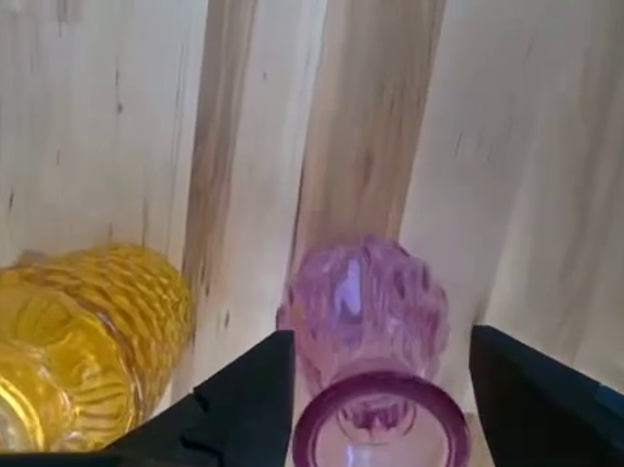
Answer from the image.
Q: I need the offset from my fingertips to the amber vase seen at column 36, row 348 along my own left/right, up/down and forward/back axes. Round it. Reply in plain English.
A: 4 inches left, 0 inches down and 1 inch forward, relative to the hand.
